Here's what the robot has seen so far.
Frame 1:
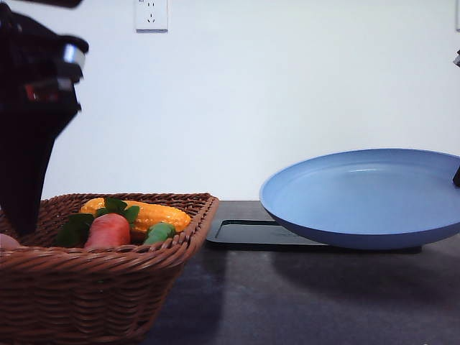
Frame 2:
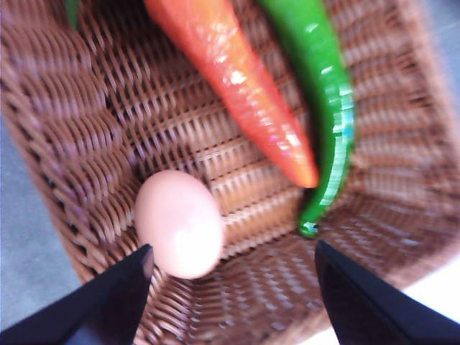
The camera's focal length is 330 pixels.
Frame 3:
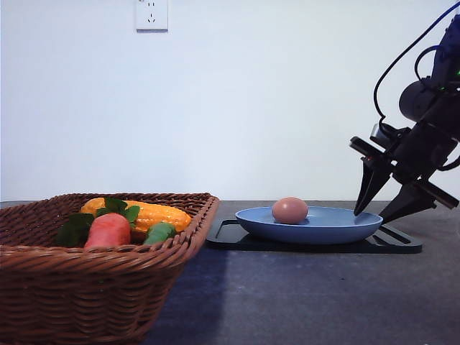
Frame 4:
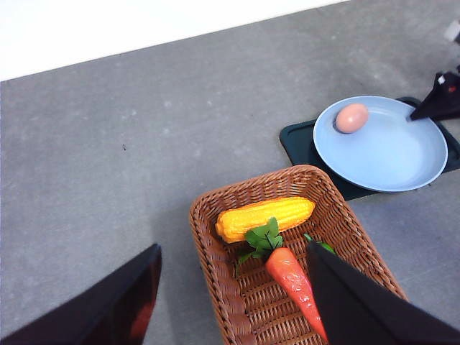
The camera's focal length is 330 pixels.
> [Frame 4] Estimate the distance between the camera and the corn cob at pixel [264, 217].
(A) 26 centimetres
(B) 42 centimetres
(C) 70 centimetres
(B)
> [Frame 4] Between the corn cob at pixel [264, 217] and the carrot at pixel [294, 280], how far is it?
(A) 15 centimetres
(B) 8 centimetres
(B)
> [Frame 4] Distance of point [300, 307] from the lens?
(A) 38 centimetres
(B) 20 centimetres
(A)
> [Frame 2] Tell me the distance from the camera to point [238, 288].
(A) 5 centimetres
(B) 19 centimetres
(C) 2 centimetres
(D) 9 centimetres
(B)
